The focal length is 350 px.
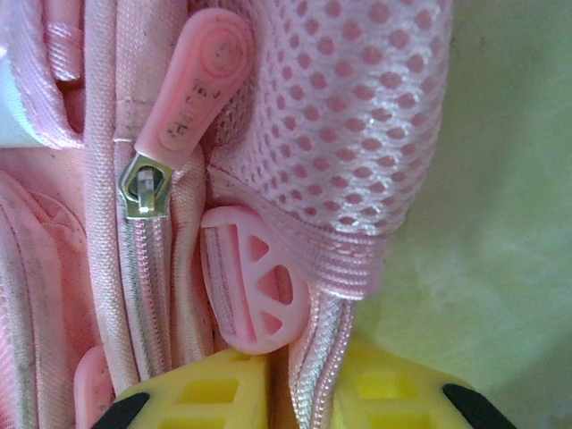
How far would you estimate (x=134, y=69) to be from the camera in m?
0.067

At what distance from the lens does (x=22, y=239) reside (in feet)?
0.300

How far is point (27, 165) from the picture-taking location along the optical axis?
0.100 m

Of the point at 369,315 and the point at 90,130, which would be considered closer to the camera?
the point at 90,130

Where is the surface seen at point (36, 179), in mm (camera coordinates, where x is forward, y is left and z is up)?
(100, 74, 10)

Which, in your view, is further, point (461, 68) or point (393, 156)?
point (461, 68)

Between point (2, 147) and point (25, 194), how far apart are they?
0.048ft

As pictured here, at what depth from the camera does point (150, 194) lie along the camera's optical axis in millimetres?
71

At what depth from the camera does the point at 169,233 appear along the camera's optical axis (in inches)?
3.04

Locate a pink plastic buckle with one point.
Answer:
[254, 286]

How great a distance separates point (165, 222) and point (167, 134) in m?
0.020

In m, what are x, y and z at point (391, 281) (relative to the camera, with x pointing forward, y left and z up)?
(0.089, -0.026, -0.017)

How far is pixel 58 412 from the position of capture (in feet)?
0.321

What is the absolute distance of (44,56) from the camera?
73mm

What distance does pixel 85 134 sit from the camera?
7.2 cm

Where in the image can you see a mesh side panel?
(358, 116)

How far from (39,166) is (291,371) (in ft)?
0.297

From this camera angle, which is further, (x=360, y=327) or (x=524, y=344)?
(x=360, y=327)
